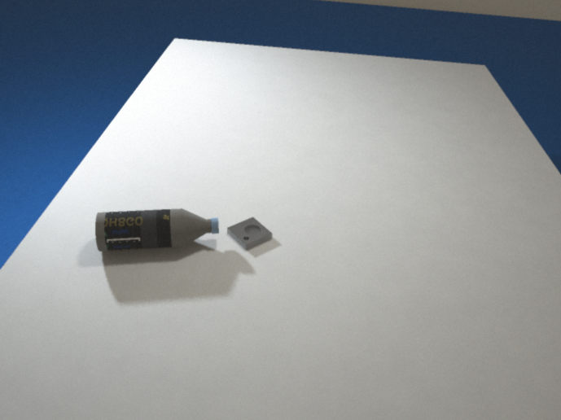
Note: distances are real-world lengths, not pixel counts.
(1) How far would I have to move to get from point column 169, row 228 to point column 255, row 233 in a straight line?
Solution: 167 millimetres
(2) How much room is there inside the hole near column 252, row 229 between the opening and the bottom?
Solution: 5 millimetres
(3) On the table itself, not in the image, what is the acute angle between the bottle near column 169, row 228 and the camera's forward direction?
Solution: 79°
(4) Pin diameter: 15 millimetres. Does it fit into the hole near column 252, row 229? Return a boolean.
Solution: true
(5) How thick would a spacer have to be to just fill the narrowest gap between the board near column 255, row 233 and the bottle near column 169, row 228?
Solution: 23 millimetres
